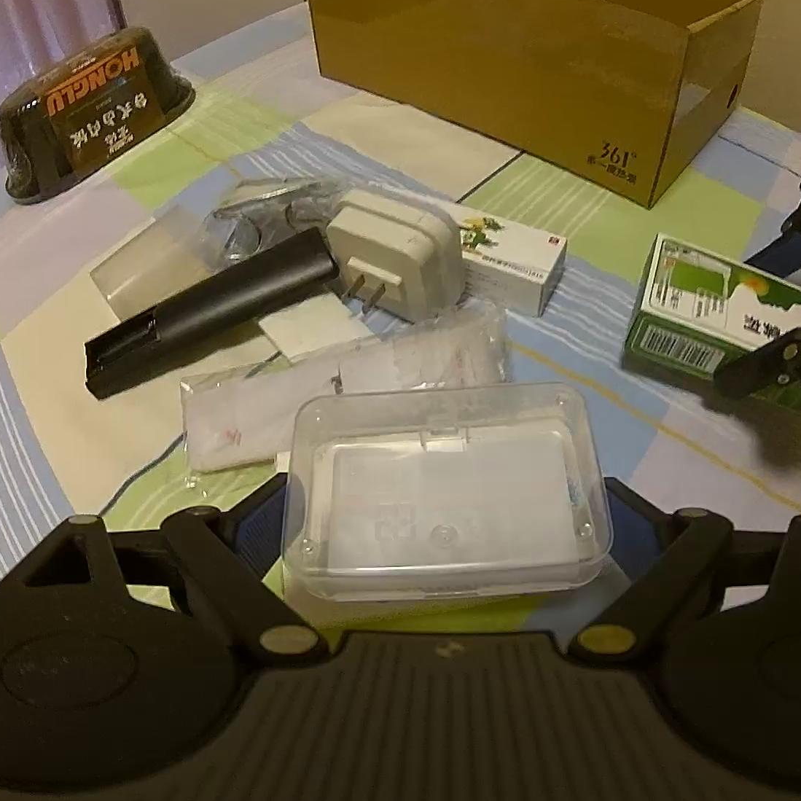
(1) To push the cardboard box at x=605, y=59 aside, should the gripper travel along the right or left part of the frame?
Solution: Right
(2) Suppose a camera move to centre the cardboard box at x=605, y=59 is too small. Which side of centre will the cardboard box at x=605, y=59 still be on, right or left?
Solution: Right
